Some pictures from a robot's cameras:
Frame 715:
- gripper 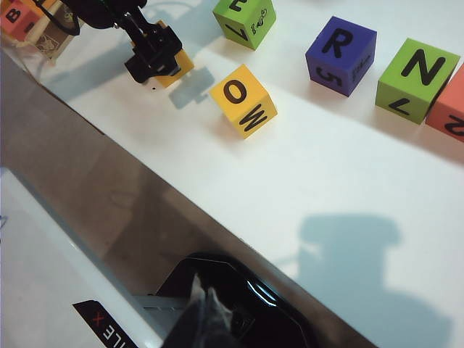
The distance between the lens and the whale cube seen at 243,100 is 354 mm.
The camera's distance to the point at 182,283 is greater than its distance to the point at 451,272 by 738 mm.
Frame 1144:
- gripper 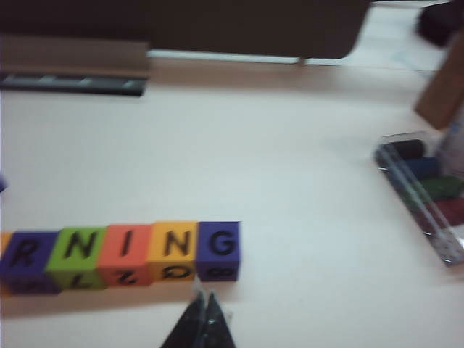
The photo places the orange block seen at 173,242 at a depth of 369 mm.
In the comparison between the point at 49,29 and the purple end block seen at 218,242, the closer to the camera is the purple end block seen at 218,242.
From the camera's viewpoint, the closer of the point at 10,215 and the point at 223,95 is the point at 10,215.
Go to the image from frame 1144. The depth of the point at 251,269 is 407 mm.
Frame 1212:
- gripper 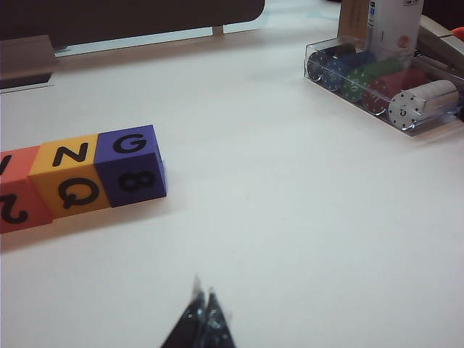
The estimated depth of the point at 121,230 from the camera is 282 mm.
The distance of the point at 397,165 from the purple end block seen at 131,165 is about 252 mm.
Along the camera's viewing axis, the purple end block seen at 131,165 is 283 mm out.
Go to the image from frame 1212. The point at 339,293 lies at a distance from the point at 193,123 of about 274 mm.
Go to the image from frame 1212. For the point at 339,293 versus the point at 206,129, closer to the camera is the point at 339,293.
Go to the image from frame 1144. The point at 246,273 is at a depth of 402 mm.
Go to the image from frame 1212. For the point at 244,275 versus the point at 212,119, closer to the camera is the point at 244,275.
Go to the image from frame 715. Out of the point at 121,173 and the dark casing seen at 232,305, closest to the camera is the dark casing seen at 232,305.
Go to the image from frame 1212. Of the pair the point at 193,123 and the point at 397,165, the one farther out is the point at 193,123.
